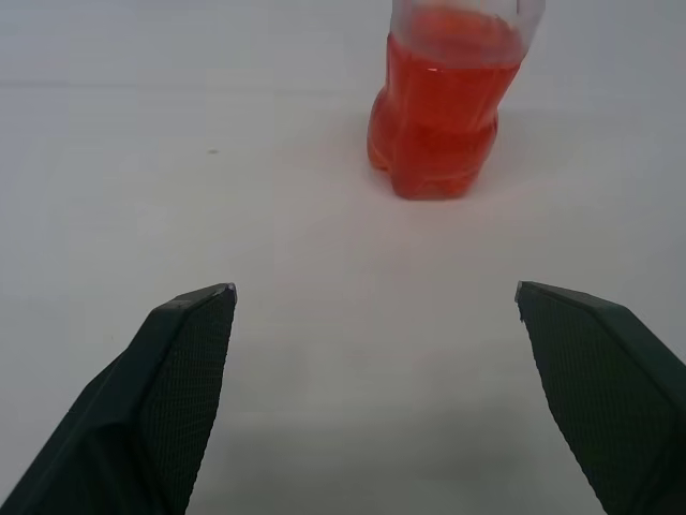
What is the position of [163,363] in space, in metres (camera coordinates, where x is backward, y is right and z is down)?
(-0.065, -0.028, 0.016)

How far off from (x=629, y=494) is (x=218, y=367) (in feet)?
0.253

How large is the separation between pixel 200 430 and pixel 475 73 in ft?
0.498

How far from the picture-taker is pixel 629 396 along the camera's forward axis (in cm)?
6.6

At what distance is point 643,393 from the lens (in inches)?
2.51

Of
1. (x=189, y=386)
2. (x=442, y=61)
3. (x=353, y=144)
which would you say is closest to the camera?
(x=189, y=386)

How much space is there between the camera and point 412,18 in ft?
0.520

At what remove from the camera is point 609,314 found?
2.95 inches

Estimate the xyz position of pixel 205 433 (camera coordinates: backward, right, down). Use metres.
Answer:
(-0.080, -0.026, 0.033)

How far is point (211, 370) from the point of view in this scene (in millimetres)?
85

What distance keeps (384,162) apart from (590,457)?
15.5cm

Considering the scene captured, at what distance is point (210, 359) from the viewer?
0.278 feet

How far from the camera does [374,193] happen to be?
8.30 inches

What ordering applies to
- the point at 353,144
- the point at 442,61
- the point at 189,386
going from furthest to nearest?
the point at 353,144 > the point at 442,61 > the point at 189,386

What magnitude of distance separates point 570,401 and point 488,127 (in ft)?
0.450

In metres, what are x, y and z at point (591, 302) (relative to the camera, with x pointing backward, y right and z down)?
(-0.081, 0.048, 0.008)

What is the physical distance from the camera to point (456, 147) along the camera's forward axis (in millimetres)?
184

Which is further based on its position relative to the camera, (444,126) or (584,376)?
(444,126)

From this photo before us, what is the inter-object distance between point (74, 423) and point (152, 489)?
0.051 ft

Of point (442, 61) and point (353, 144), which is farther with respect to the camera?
point (353, 144)

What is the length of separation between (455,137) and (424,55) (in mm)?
38

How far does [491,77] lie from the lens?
0.528 ft
